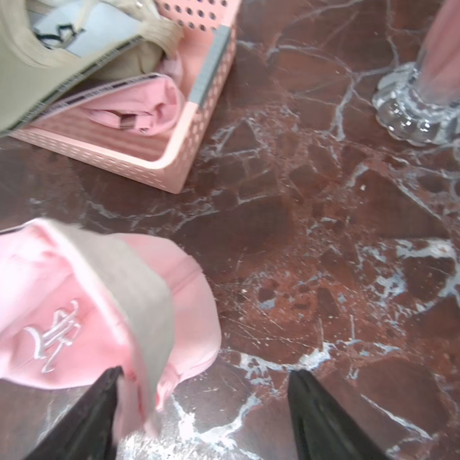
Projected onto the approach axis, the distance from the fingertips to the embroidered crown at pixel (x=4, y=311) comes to 45 mm.
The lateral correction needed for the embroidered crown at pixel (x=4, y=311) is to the left.
